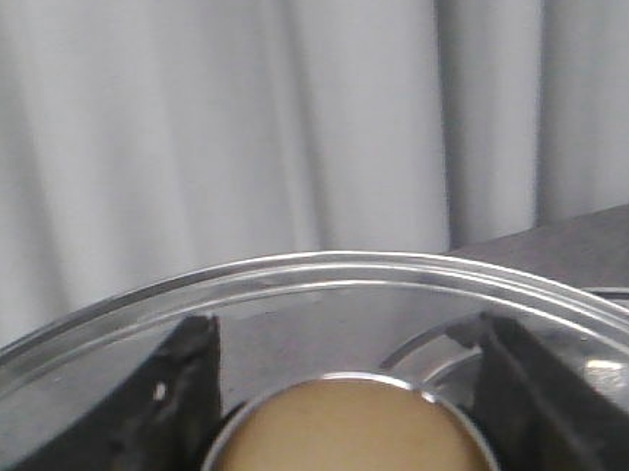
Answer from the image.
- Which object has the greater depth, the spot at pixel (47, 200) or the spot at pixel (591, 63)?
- The spot at pixel (591, 63).
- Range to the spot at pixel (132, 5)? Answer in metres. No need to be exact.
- About 0.48m.
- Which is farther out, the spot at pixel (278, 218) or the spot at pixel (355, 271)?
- The spot at pixel (278, 218).
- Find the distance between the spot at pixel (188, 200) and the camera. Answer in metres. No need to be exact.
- About 0.55m.
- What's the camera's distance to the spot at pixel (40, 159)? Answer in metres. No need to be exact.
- About 0.52m.
